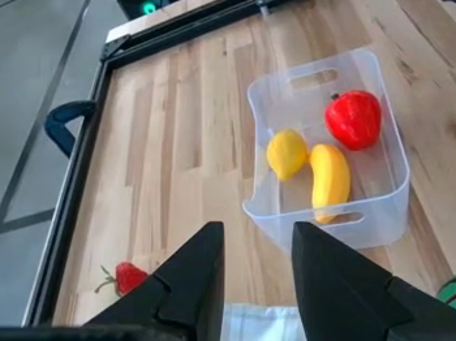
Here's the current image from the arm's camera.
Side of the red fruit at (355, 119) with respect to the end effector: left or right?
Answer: To center on the red fruit at (355, 119), the arm must translate right.
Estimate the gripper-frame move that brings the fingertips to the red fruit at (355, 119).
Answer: The fingertips will meet the red fruit at (355, 119) after a gripper-frame move of 120 millimeters to the right, 43 millimeters down and 331 millimeters forward.
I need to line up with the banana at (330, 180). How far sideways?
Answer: Lining my fingers up with the banana at (330, 180) takes a sideways move of 91 millimeters to the right.
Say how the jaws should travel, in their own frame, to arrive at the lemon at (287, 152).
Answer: Using the gripper's own axes, the move from the fingertips to the lemon at (287, 152) is 55 millimeters to the right, 86 millimeters down and 351 millimeters forward.
